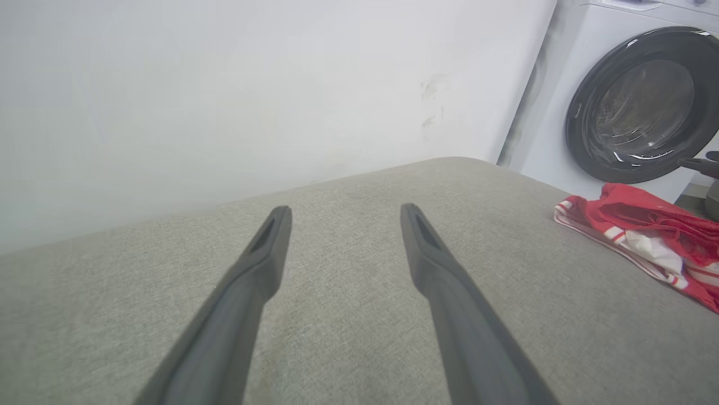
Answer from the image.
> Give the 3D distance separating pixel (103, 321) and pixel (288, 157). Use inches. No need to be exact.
16 inches
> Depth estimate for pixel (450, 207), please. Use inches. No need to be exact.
14 inches
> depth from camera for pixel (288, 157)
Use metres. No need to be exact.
0.55 metres
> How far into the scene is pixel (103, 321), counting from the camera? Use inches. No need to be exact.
7 inches
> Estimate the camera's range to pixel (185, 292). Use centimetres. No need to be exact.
20 centimetres
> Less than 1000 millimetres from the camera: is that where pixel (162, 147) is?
yes
